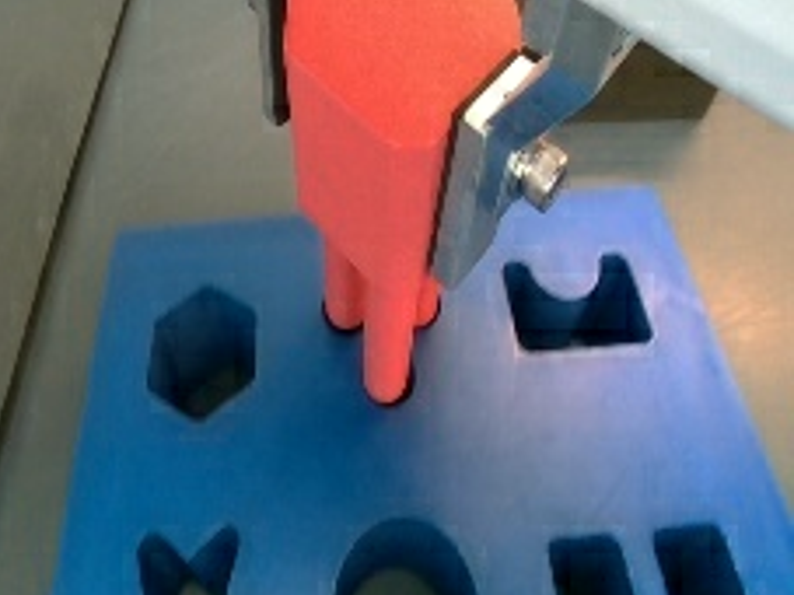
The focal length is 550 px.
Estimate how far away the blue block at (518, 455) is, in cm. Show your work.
True span ≈ 22.8 cm
Opposite edges: (78, 455), (760, 455)
Apparent span = 760 - 78 = 682 px
Depth = focal length · true span / apparent span = 550 · 22.8 / 682 = 18.4 cm
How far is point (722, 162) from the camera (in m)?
0.30
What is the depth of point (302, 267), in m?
0.22
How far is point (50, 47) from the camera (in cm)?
31.6
